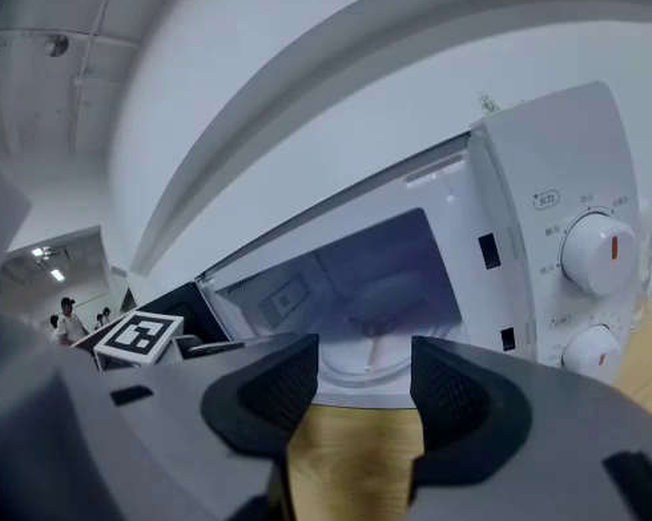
What's the depth of the point at (362,250) in this frame, in cm? Digits only.
Answer: 44.5
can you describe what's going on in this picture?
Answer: a gripper with black-tipped fingers is pointed at an open white microwave sitting on a wooden surface. the microwave has two round knobs on its front, and there's a black and white square marker off to the left. a few people are visible in the background of a mostly white room.
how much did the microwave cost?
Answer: can't tell from the photo
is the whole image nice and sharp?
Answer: no, it's a bit soft overall and the parts at the lower left edge are quite blurry.
Please tell me the depth of the pale round turntable plate at (369,358) as seen from the camera. [cm] Digits only.
Answer: 27.1
